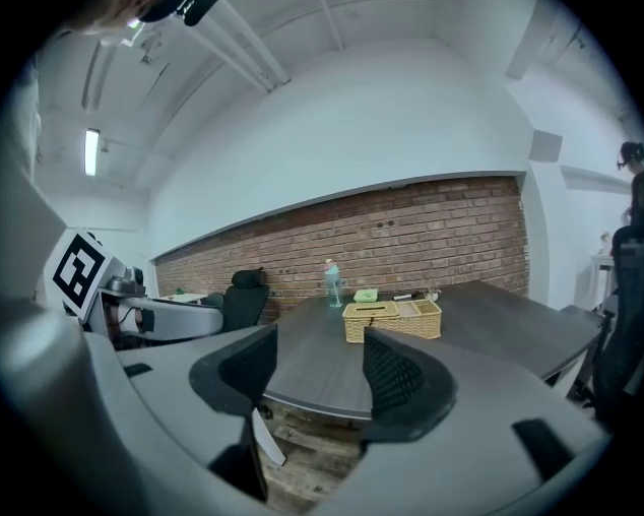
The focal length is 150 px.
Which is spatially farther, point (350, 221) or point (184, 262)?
point (184, 262)

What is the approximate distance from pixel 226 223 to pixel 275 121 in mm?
1019

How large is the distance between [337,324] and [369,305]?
0.590ft

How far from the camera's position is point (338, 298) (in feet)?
2.83

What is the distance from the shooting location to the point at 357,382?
304 mm

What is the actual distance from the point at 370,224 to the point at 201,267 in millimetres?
2004

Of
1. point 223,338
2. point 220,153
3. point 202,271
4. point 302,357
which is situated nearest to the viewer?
point 223,338

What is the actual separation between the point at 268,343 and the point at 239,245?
152.4cm

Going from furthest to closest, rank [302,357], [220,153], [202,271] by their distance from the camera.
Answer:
[202,271], [220,153], [302,357]

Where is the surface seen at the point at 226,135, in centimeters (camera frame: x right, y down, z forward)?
(-105.7, -134.2, 123.6)

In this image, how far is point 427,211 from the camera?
0.84 meters

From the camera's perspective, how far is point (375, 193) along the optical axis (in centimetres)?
94.5

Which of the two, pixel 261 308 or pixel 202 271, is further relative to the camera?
pixel 202 271

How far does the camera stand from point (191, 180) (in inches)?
58.73

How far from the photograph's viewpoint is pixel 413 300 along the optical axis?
29.06 inches

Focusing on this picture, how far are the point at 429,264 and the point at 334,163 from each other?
0.89 metres

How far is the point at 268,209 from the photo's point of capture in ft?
3.53

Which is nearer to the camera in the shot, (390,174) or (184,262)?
(390,174)

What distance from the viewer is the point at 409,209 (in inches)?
34.63

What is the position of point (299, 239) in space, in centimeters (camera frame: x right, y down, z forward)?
(-17.5, -14.4, 115.5)

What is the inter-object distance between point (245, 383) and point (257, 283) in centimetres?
117.5

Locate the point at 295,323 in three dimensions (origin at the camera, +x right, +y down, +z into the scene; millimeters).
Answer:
(-128, 313, 694)

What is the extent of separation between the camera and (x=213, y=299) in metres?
1.46
